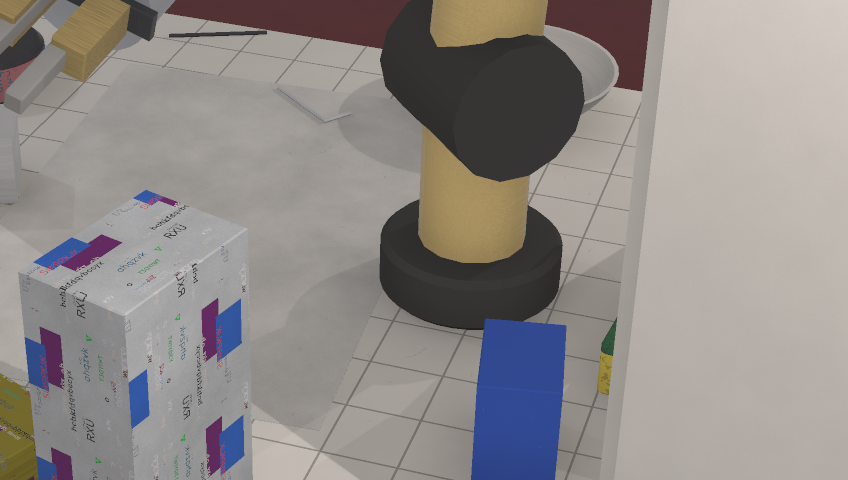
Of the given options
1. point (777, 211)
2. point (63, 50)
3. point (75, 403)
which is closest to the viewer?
point (777, 211)

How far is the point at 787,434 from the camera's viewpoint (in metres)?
0.766

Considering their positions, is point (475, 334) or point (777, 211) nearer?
point (777, 211)

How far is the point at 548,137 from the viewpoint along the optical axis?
41.19 inches

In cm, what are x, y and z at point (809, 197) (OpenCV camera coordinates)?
(15.0, -1.7, 70.8)

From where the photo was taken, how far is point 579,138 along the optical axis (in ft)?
4.268

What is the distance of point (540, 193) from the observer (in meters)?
1.233

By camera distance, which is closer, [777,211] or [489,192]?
[777,211]

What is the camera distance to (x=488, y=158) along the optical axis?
1.033 meters

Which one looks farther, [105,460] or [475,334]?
[475,334]

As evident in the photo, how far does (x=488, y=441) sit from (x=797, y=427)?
0.750ft

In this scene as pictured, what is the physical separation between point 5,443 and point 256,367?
164 mm

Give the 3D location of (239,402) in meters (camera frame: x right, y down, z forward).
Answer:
(-0.092, 0.081, 0.910)

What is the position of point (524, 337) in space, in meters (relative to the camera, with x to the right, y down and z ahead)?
(0.054, 0.052, 0.973)

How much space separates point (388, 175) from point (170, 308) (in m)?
0.433

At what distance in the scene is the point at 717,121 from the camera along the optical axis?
70.9 cm

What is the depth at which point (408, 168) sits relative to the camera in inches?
49.43

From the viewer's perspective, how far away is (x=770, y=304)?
73.9 cm

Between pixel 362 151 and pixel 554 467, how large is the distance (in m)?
0.381

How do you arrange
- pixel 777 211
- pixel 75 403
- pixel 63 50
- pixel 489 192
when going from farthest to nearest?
pixel 489 192
pixel 63 50
pixel 75 403
pixel 777 211

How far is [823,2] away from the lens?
667 mm

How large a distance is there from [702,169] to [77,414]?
320 millimetres

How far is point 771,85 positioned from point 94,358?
33.0 cm
